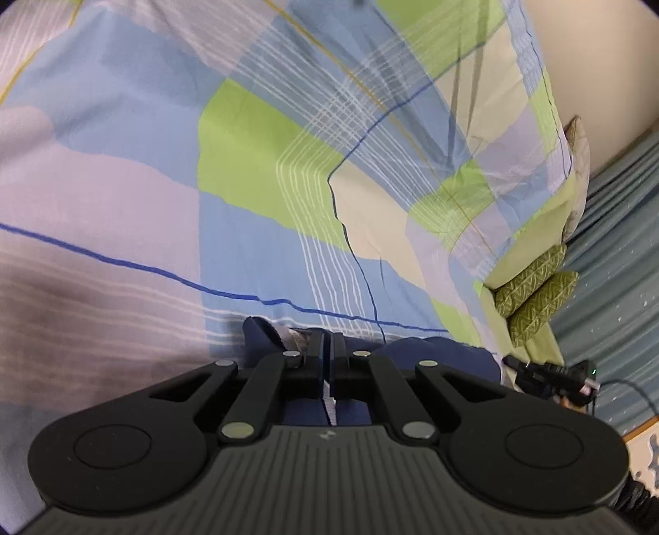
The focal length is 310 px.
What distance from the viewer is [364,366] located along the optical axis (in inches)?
3.93

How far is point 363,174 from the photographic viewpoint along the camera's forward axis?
1.199ft

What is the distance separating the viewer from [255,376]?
0.280 feet

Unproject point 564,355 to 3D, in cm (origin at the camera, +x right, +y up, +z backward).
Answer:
(118.9, -43.4, -117.6)

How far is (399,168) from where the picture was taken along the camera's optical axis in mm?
380

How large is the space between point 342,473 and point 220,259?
14.4 centimetres

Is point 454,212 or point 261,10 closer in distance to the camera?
point 261,10

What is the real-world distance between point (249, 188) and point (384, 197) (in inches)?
8.99

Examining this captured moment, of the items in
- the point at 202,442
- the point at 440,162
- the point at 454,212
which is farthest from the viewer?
the point at 454,212

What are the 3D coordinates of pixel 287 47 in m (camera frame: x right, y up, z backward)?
(-0.034, 0.187, -0.209)

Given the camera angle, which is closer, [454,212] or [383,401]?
[383,401]

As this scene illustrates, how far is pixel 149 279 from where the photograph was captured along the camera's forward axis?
0.418ft

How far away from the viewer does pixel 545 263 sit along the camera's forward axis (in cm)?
88.3

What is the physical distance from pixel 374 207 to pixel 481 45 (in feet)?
0.824

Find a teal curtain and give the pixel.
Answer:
(618, 268)

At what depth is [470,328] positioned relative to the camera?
0.469m

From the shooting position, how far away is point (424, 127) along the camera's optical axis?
329 millimetres

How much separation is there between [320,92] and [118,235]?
0.219 metres
